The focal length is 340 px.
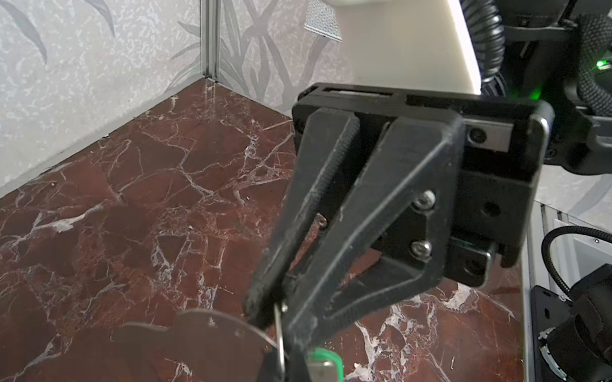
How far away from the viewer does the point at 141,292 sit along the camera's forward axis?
409 millimetres

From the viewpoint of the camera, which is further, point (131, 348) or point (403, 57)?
point (131, 348)

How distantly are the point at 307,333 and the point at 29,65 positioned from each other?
571 millimetres

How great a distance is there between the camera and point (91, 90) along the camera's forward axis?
56.3 centimetres

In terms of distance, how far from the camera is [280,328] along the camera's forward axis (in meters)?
0.098

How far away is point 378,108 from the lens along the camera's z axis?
133 millimetres

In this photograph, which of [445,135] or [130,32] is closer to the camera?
[445,135]

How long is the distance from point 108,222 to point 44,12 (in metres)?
0.291

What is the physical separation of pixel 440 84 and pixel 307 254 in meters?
0.082

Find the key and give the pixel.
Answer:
(329, 380)

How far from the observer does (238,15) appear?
735 millimetres

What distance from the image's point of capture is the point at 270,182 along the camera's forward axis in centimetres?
58.4

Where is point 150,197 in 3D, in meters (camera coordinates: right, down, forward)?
(-0.239, 0.009, 0.509)

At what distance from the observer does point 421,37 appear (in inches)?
4.71

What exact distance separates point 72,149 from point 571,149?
2.086ft

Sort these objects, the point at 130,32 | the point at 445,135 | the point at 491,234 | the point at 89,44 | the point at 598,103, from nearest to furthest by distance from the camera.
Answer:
the point at 445,135, the point at 491,234, the point at 598,103, the point at 89,44, the point at 130,32

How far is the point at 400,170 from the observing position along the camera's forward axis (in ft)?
0.367

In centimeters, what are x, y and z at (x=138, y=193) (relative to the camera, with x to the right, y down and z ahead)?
(-25.9, 0.2, 51.0)
